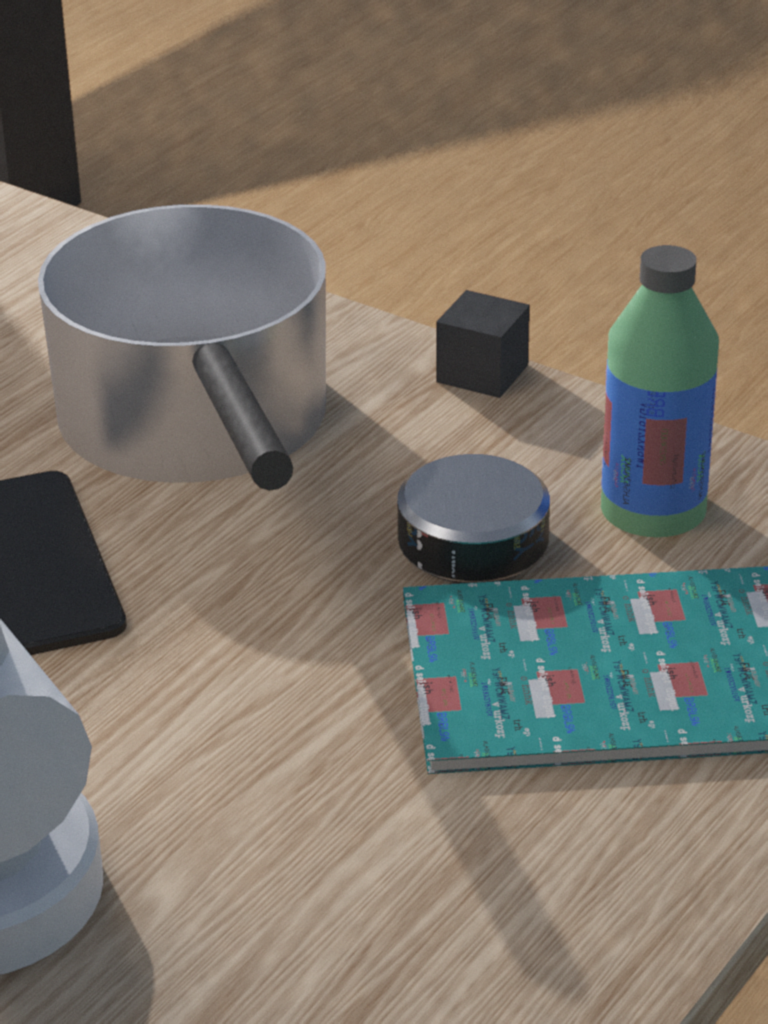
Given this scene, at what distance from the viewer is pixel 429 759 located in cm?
118.3

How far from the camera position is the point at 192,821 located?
1162 millimetres

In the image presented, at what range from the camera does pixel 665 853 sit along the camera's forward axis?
1139 mm

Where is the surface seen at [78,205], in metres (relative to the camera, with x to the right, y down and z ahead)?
(-0.439, -0.441, 3.442)

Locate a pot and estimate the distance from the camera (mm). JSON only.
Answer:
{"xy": [184, 300], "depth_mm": 1518}

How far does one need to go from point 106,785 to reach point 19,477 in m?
0.272

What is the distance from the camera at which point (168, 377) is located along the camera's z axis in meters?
1.359

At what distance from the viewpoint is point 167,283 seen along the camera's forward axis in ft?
4.952

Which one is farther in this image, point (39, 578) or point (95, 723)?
point (39, 578)

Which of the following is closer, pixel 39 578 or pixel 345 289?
pixel 39 578

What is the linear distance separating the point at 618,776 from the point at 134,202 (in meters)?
2.382

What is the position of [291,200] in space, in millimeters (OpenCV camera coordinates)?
(-133, -448, 3445)

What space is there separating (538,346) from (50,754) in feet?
6.944

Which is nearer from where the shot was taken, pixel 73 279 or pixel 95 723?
pixel 95 723

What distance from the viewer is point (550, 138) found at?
3597 millimetres

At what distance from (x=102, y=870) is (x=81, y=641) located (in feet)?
0.595

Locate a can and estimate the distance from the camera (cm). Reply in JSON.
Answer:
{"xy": [473, 518], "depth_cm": 130.7}

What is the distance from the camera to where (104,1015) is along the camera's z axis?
105.9 centimetres

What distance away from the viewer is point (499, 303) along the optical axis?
1482mm
